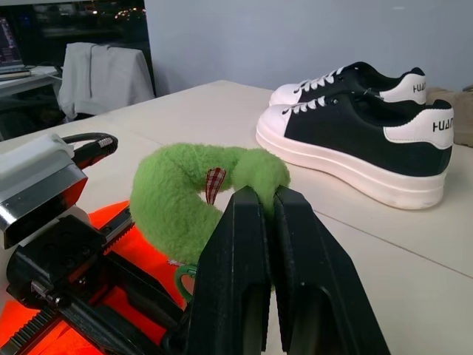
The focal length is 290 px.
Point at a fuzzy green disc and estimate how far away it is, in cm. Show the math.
Pixel: (185, 194)
Edge pixels: (141, 231), (261, 149)
Apparent span = √((261 - 141)² + (231 - 149)²) = 145 px
True span ≈ 5.3 cm
Distance from the camera = focal length · true span / apparent span = 290 · 5.3 / 145 = 10.6 cm
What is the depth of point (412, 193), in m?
0.312
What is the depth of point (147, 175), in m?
0.104
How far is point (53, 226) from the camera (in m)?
0.152
